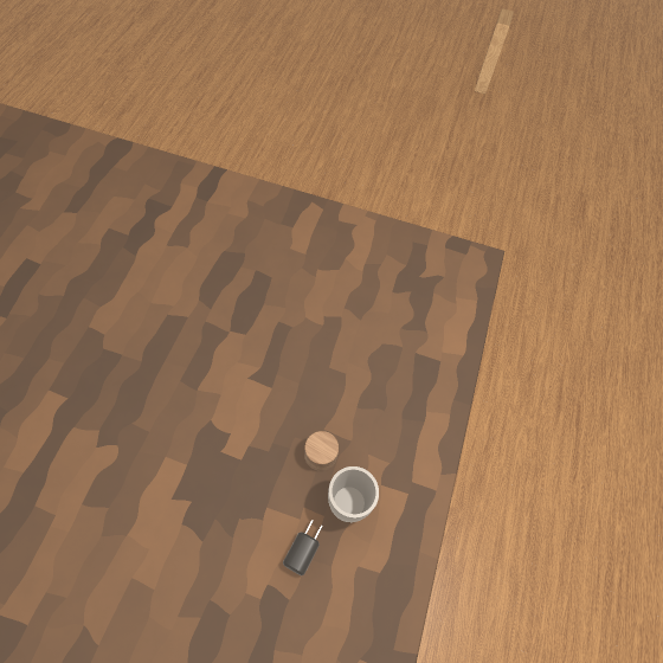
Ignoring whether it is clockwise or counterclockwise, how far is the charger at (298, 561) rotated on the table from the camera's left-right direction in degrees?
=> 62 deg.
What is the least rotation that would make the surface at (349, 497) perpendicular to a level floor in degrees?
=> 90 deg.
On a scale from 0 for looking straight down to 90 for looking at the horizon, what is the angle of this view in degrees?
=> 29 deg.
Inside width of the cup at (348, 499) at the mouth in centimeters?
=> 5.0 centimeters.
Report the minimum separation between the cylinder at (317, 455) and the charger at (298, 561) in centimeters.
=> 6.3 centimeters.
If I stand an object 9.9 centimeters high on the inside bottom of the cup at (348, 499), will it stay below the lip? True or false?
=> False.
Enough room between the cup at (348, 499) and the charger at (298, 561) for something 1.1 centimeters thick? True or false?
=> True.
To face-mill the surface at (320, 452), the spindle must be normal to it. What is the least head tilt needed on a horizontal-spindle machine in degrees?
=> 90 deg.
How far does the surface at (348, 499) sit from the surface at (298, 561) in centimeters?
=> 9.7 centimeters.
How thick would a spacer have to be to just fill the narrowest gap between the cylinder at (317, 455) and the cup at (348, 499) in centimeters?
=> 2.2 centimeters.
